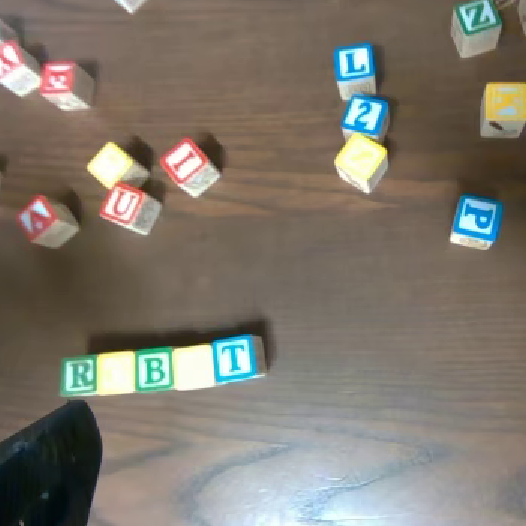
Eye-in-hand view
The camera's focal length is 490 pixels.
The yellow cube at 361,158 is approximately 38 mm in width.
The actual distance between the yellow block at 119,361 and the blue-framed cube at 475,228 is close to 277 mm.
A gripper closing on the blue-framed cube at 475,228 needs an opening of about 31 mm.
Seen from the camera, the blue-framed cube at 475,228 lies at a depth of 341 mm.
